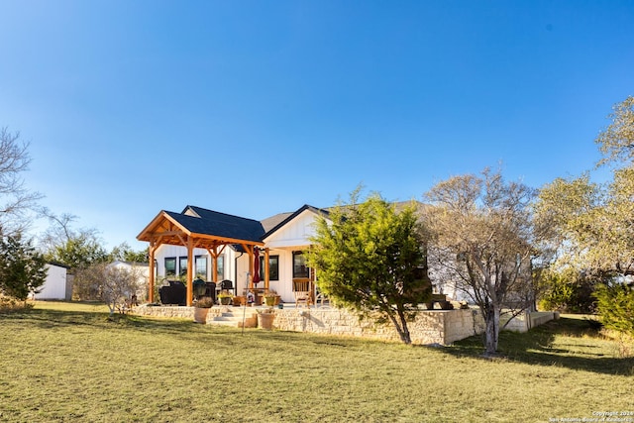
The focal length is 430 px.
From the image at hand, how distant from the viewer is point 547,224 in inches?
404

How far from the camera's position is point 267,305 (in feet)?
50.6

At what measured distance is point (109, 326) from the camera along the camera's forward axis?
1270cm

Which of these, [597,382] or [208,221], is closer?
[597,382]

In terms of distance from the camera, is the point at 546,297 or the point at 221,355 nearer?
the point at 221,355

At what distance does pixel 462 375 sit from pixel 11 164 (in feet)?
67.9

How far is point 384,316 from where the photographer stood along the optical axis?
1188 cm

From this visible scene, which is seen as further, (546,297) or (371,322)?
(546,297)

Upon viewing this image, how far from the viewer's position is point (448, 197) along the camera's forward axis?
34.0 feet

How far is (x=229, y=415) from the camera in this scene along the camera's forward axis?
5.19m

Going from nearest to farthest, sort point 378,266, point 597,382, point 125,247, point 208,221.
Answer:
point 597,382, point 378,266, point 208,221, point 125,247

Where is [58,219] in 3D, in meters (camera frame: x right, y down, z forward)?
(-25.57, 0.79, 42.19)

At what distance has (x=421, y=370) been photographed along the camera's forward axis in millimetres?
8297

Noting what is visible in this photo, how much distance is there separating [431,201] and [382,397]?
18.9 ft

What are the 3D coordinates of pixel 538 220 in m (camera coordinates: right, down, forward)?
(5.29, 0.21, 10.17)

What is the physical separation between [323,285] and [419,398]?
580cm

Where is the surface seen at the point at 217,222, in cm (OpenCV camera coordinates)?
(-452, 49, 1931)

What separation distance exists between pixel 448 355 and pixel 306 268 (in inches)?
413

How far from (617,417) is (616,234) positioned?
16.8 ft

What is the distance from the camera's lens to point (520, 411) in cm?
573

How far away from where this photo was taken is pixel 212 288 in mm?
17672

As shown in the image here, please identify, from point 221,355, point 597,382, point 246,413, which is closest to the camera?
point 246,413

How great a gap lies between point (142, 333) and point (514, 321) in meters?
13.0
